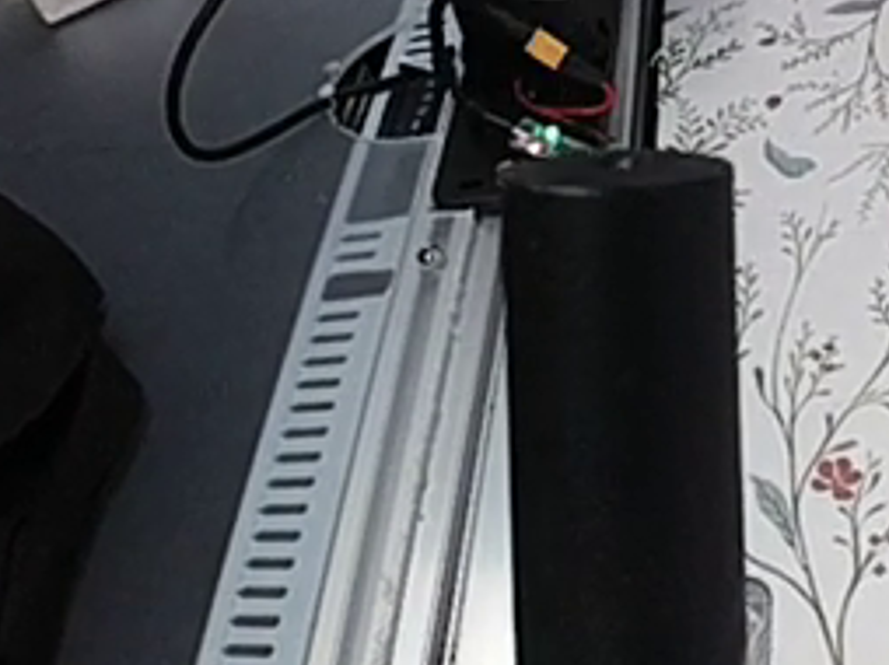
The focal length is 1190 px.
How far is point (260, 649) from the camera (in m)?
0.349
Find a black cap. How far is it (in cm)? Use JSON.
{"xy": [614, 239], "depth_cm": 6.9}
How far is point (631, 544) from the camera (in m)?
0.071
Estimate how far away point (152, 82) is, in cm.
61.8
